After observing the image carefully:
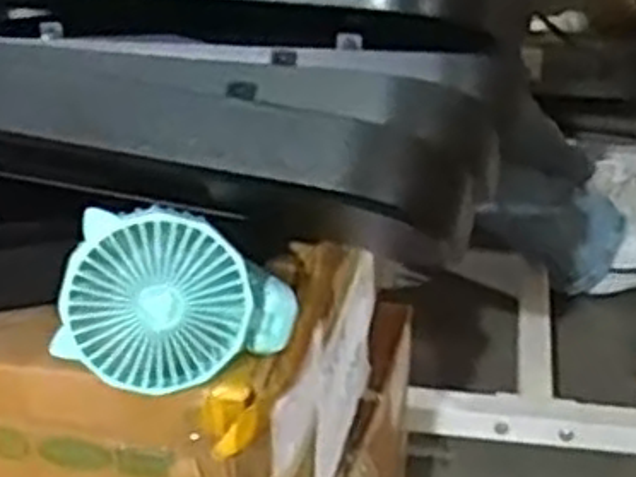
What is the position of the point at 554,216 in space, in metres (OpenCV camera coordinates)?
(0.367, -0.034, 1.536)

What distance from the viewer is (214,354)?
56.2cm

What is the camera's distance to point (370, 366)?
37.85 inches

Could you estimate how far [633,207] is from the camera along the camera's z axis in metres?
1.576

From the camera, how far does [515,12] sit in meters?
0.705

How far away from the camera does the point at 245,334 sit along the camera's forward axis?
0.571 meters

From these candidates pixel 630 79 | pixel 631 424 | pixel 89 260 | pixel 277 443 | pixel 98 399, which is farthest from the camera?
pixel 630 79

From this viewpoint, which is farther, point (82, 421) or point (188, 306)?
point (82, 421)

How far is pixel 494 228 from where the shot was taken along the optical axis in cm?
150.9

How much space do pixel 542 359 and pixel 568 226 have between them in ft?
0.969

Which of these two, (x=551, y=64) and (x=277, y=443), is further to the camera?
(x=551, y=64)

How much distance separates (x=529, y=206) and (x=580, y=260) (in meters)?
0.117

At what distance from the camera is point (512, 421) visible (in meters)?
1.245

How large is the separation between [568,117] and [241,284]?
70.89 inches

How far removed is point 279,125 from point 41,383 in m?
0.216

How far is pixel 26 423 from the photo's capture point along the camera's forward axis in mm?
611

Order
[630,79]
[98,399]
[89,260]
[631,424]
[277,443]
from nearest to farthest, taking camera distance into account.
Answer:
[89,260]
[98,399]
[277,443]
[631,424]
[630,79]

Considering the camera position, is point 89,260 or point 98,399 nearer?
point 89,260

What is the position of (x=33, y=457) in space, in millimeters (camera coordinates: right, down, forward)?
(-178, 137, 629)

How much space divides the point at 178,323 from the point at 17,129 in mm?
136

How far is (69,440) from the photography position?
613 millimetres

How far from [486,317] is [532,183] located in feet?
0.723

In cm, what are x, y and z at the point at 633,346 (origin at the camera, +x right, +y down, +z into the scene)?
(48.0, 16.4, 150.1)
